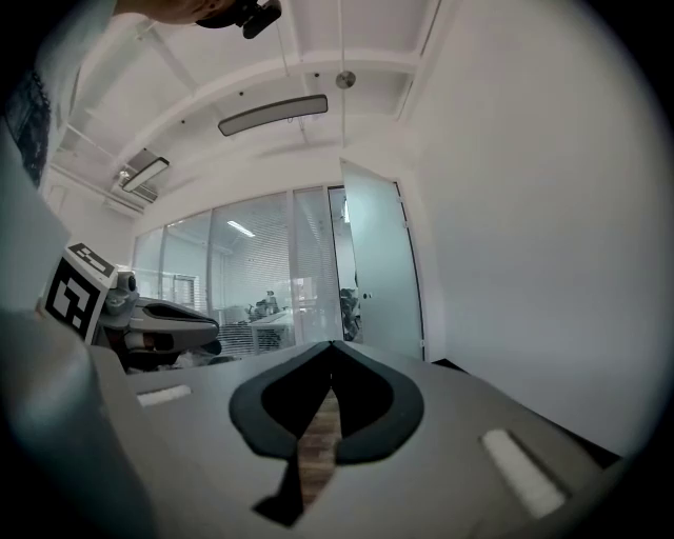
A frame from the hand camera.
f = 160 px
Input: What depth does the camera see point (420, 326) at? Use a full sentence.
Output: Looking through the camera, point (420, 326) is about 144 centimetres away.
Input: distance camera point (401, 285)
Use a full sentence.
Output: The estimated depth of point (401, 285) from the camera is 149 centimetres.
Input: Please verify whether the lens is less than 300 centimetres from point (382, 300).
Output: Yes
Input: Depth of point (305, 305) from the viewer? Use a full sentence.
Output: Point (305, 305) has a depth from the camera of 151 centimetres.
Input: Does the gap between the lens and point (408, 351) exceed 300 centimetres?
Output: No
